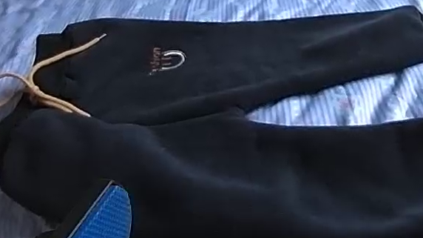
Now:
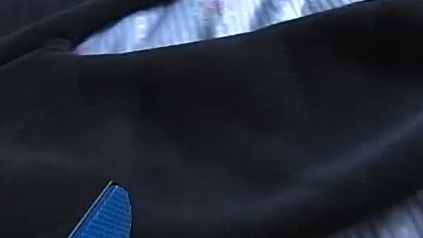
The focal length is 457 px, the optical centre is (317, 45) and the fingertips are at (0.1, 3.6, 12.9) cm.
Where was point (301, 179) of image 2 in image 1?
[400, 214]
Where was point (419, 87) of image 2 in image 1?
out of view
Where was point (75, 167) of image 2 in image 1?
[261, 192]
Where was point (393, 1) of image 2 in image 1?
out of view
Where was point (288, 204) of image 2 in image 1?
[391, 227]
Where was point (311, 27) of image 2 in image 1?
[413, 126]
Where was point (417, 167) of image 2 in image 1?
out of view
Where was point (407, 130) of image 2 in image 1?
out of view
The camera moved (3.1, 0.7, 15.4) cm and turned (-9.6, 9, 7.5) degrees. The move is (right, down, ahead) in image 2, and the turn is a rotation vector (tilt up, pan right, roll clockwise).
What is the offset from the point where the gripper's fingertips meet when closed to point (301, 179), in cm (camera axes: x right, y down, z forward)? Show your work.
Match in image 1: (400, 214)
Lens distortion: too large to triangulate
Depth by eye ≈ 19.4 cm
Right of the camera ≈ -0.7 cm
Down from the camera ≈ 5.9 cm
Offset = (right, down, depth) - fingertips = (-0.7, 5.9, 19.4) - (0.1, 3.6, 12.9) = (-0.8, 2.3, 6.5) cm
If I closed now, would that point be between the fingertips? no
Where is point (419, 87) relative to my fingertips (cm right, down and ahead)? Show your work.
Match in image 1: out of view, so can't triangulate
Depth by eye ≈ 23.1 cm
Right of the camera ≈ 5.3 cm
Down from the camera ≈ 2.2 cm
Offset = (right, down, depth) - fingertips = (5.3, 2.2, 23.1) - (0.1, 3.6, 12.9) = (5.2, -1.4, 10.2) cm
If I closed now, would that point be between the fingertips? no
